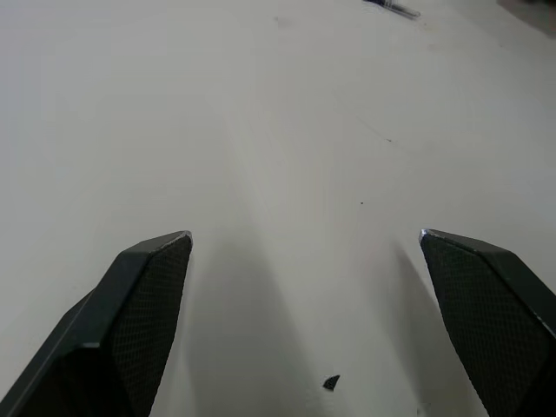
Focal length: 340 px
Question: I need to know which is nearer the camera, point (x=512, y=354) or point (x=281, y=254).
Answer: point (x=512, y=354)

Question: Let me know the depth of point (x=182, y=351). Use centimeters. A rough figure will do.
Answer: 9cm

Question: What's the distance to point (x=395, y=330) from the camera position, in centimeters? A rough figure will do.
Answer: 10cm

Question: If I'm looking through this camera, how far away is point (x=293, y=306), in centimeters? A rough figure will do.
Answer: 10cm

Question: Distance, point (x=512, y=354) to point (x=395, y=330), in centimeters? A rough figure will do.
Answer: 4cm

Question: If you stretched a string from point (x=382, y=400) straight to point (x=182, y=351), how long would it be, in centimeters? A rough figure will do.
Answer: 6cm

